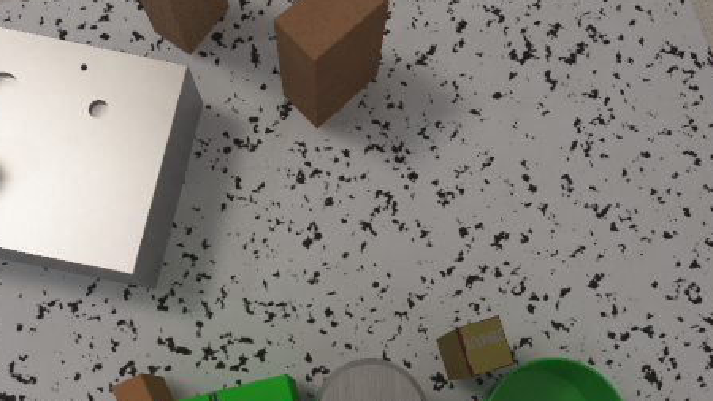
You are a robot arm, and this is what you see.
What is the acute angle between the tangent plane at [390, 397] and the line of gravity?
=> Roughly 90 degrees
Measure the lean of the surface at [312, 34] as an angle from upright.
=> Roughly 90 degrees
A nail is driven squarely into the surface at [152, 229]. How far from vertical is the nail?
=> Roughly 89 degrees
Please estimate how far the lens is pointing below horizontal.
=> Roughly 74 degrees
